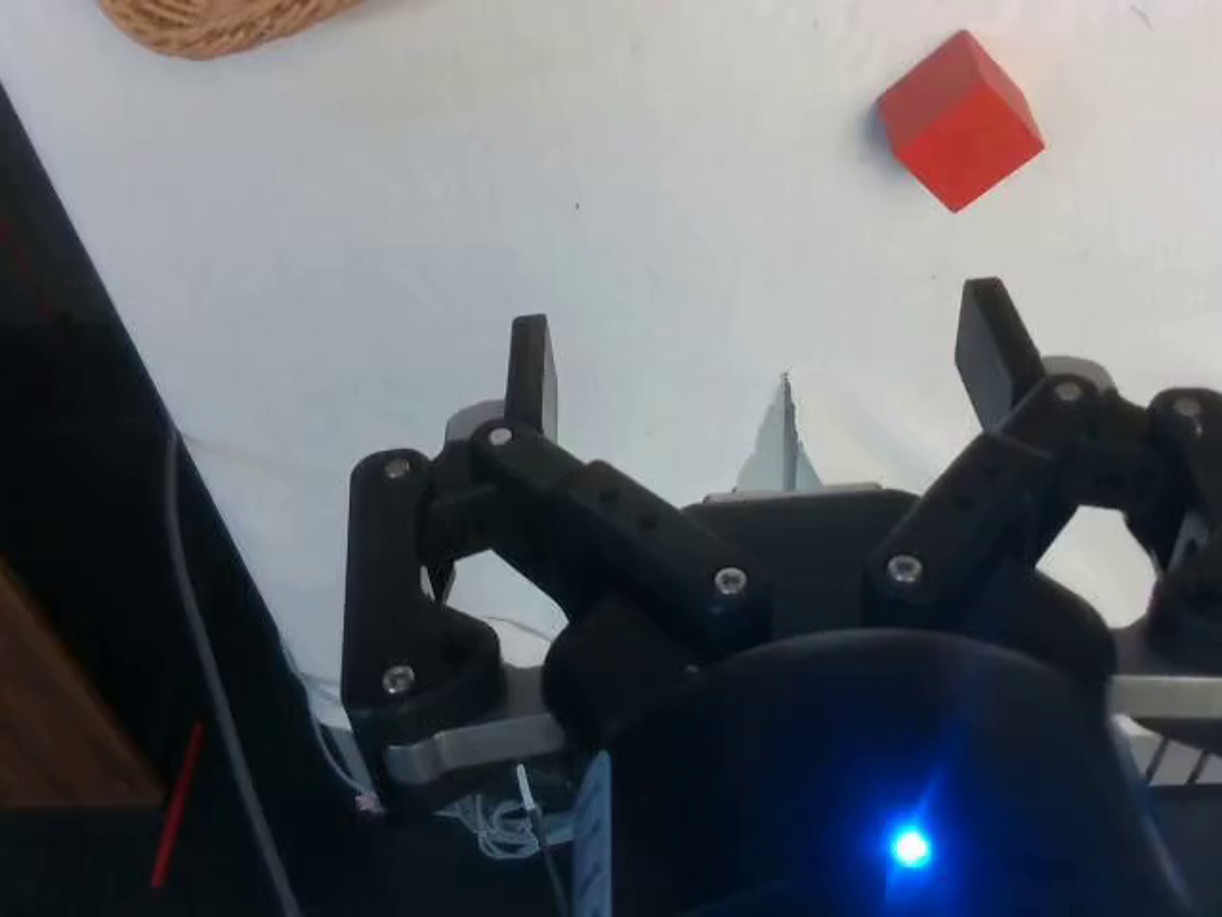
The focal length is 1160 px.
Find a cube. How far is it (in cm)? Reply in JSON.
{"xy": [957, 115], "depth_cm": 51.1}
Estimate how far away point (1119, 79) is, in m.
0.554
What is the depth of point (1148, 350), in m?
0.673
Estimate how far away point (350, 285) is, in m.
0.646
